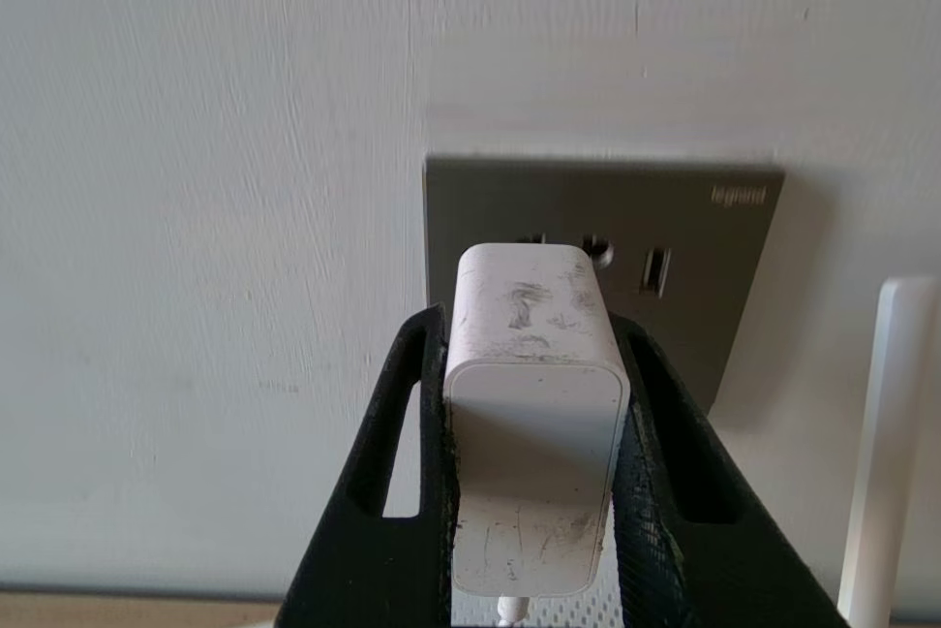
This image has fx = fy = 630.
Operator: How long is the adapter in reality (millimeters)? Just the number.
Robot: 69
Operator: For my lab report, what is the width of the adapter (millimeters)? Just the number.
Robot: 27
Operator: i need the depth for the wall socket
Report lengths in millimeters. Just the number.
Robot: 163
Operator: I want to know how far the adapter is from the camera. Report lengths in millimeters. Just the number.
Robot: 98
